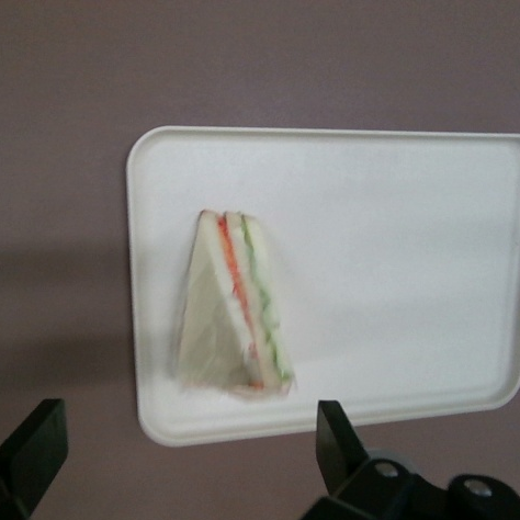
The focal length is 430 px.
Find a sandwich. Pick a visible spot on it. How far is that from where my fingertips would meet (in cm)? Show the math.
Where the fingertips would meet: at (195, 405), depth ≈ 16.3 cm
Sandwich: at (233, 313), depth ≈ 31.1 cm
Forward = object depth - fingertip depth = 31.1 - 16.3 = 14.8 cm
Right of the fingertips ≈ 1.7 cm
Down from the fingertips ≈ -2.0 cm
Straight-line distance = sqrt(forward^2 + right^2 + down^2) = sqrt(14.8^2 + 1.7^2 + (-2.0)^2) = 15.0 cm
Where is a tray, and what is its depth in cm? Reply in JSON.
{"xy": [398, 219], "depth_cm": 37.9}
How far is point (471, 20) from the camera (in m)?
0.36
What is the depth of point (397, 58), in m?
0.36
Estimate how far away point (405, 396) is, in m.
0.41
